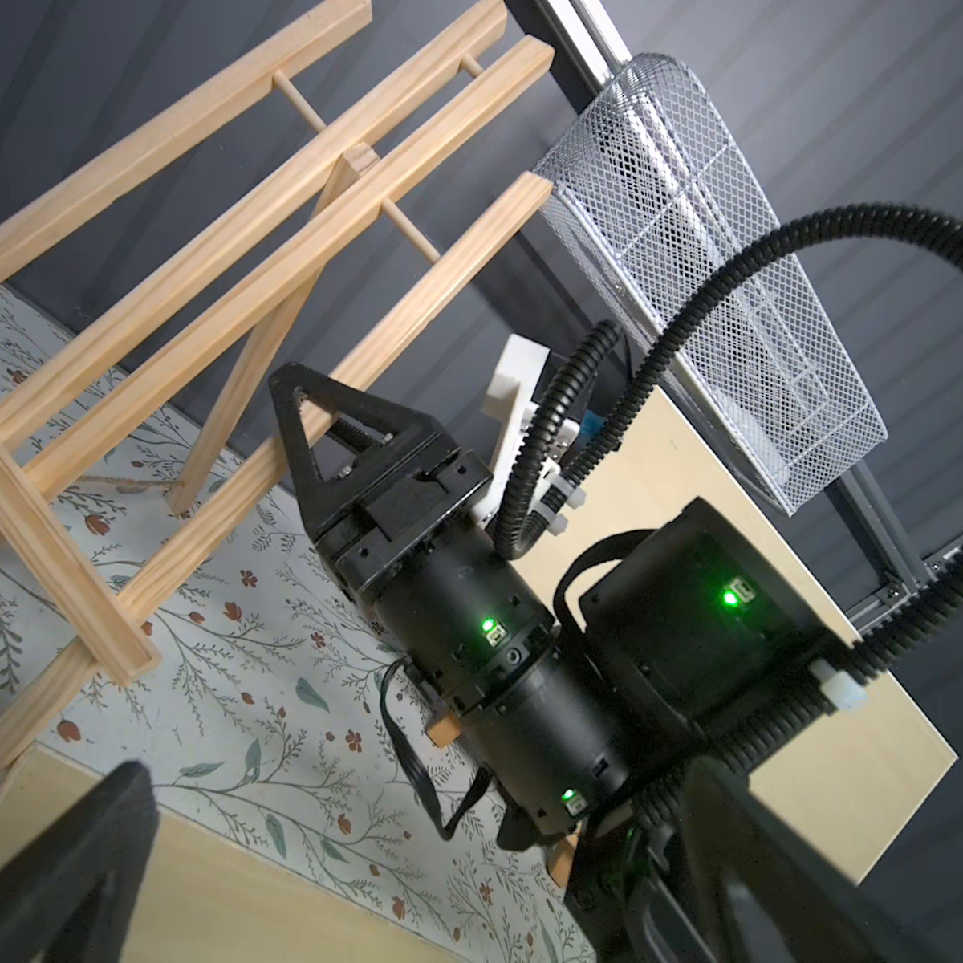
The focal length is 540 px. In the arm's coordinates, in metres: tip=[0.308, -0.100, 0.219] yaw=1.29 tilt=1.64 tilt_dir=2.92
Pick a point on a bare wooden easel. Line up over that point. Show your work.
Bare wooden easel: pixel (358, 182)
Spot straight below the gripper: below the picture
Error right in the picture ≈ -0.092 m
Error up in the picture ≈ 0.201 m
Picture right, in the arm's axes = (cos(yaw), sin(yaw)) = (cos(1.29), sin(1.29)) = (0.277, 0.961)
Picture up, in the arm's axes = (-sin(yaw), cos(yaw)) = (-0.961, 0.277)
Move = error right · picture right + error up · picture up = -0.092 · (0.277, 0.961) + 0.201 · (-0.961, 0.277) = (-0.219, -0.033) m
Target = tip + move = (0.308, -0.100) + (-0.219, -0.033) = (0.089, -0.133) m
Distance to move = √((-0.219)² + (-0.033)²) = 0.221 m
Lined up before the move (within 0.02 m)? 0.221 ≥ 0.02, so no
